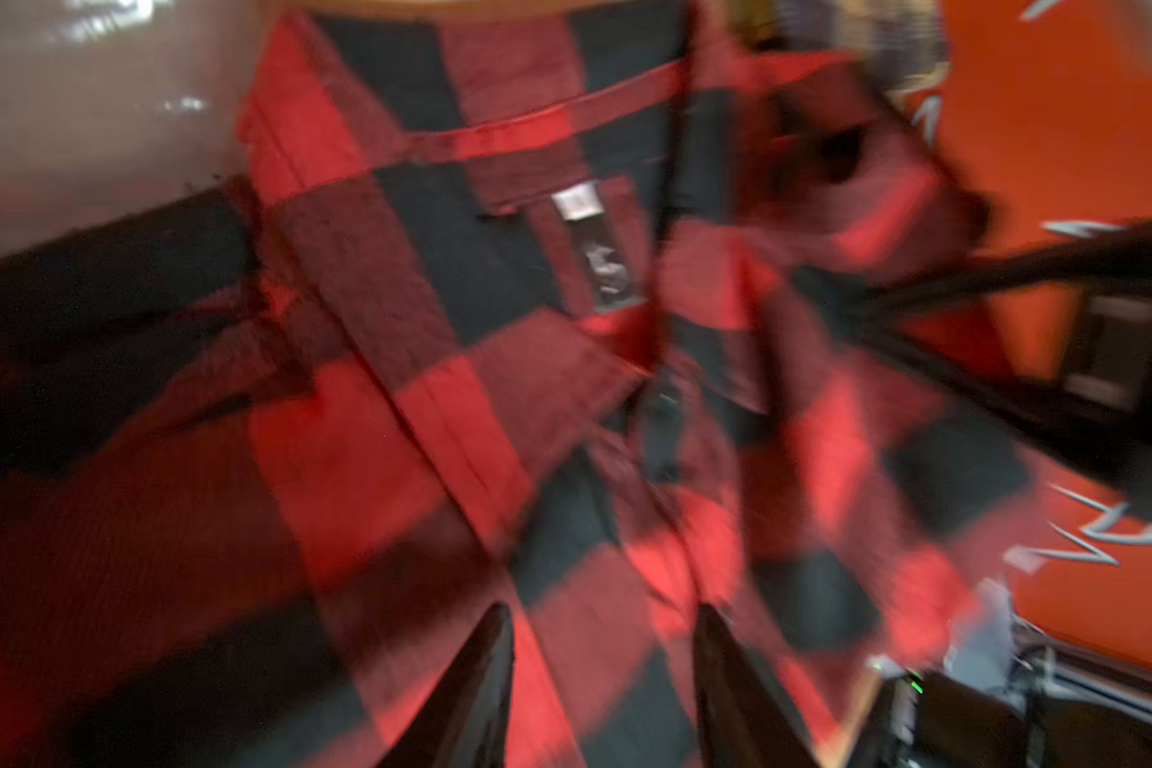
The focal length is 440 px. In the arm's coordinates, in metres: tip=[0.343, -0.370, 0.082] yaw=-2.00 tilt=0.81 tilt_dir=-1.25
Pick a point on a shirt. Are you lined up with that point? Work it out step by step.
Shirt: pixel (337, 421)
Going straight down, the gripper lands at: (533, 585)
Offset right in the image ≈ -0.045 m
Offset up in the image ≈ 0.042 m
Image right, in the arm's axes = (cos(yaw), sin(yaw)) = (cos(-2.00), sin(-2.00)) = (-0.416, -0.909)
Image up, in the arm's axes = (-sin(yaw), cos(yaw)) = (0.909, -0.416)
Move = offset right × image right + offset up × image up = -0.045 × (-0.416, -0.909) + 0.042 × (0.909, -0.416) = (0.057, 0.023) m
New position = tip + move = (0.343, -0.370) + (0.057, 0.023) = (0.400, -0.347) m
Length of the move = √(0.057² + 0.023²) = 0.061 m
Lined up (within 0.02 m)? 0.061 ≥ 0.02, so no
